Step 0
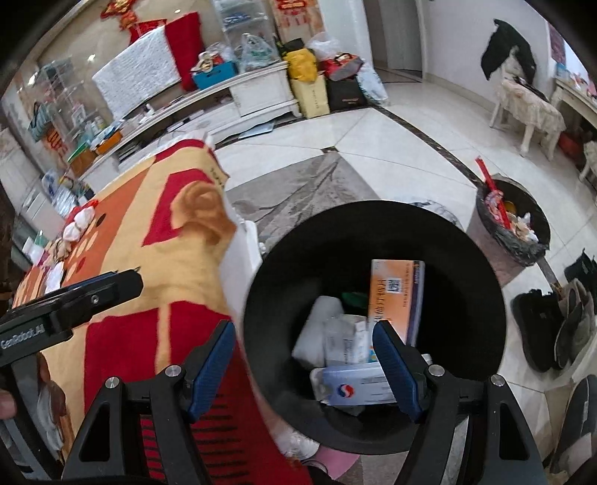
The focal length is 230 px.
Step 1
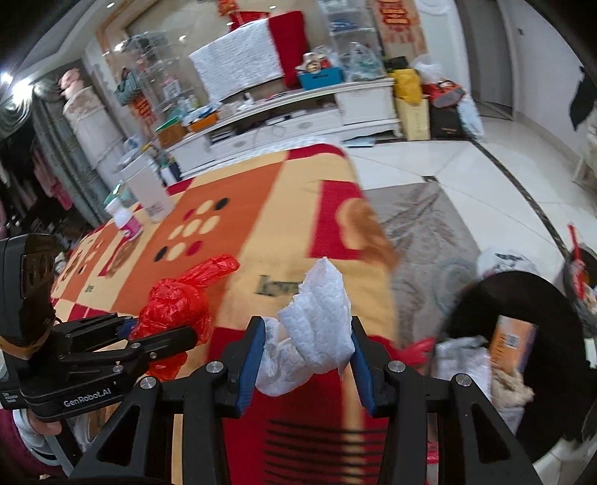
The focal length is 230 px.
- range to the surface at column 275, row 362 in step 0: 17.5 cm
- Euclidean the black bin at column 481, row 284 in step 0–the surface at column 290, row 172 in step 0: 107.1 cm
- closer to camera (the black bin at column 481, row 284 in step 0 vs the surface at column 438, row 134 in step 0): the black bin at column 481, row 284 in step 0
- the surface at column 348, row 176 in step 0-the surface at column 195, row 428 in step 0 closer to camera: the surface at column 195, row 428 in step 0
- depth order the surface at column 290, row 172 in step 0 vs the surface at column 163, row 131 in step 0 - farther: the surface at column 163, row 131 in step 0
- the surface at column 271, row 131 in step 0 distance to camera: 144.9 cm
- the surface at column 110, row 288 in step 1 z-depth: 33.9 cm
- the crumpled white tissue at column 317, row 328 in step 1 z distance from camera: 9.3 cm
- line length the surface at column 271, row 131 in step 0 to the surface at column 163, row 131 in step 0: 90.0 cm
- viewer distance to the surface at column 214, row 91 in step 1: 152.8 cm
